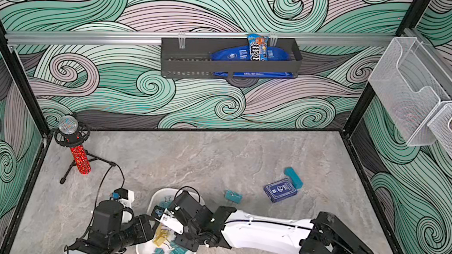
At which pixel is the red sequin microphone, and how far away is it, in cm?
(71, 134), 87.6 cm
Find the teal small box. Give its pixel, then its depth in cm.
(296, 181), 106.6 cm
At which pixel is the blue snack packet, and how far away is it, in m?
(258, 44), 0.921 m
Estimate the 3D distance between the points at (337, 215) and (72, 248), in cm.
79.3
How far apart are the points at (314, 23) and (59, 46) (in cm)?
78.7
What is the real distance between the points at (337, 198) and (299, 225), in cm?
59.0
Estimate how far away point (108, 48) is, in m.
1.03
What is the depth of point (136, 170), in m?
1.12
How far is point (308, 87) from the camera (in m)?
1.13
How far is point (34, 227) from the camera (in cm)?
97.3
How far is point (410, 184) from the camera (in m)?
0.95
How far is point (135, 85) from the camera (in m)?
1.13
